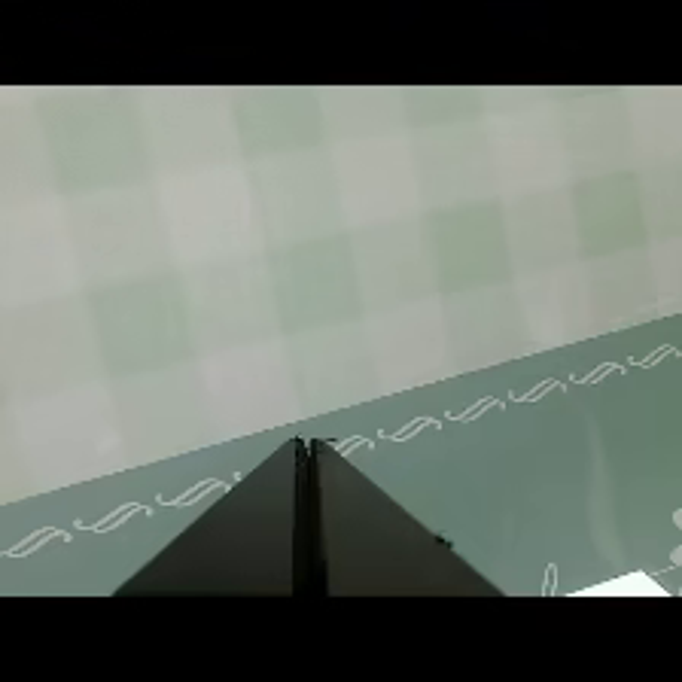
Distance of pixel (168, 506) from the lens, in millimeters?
Approx. 322 mm.
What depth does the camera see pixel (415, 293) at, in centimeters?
Approx. 34.5 cm.
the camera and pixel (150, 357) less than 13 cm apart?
No.
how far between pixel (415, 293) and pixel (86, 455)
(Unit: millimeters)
Approx. 165 mm.
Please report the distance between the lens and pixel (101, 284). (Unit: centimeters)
Approx. 30.7 cm.
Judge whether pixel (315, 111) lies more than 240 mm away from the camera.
Yes.
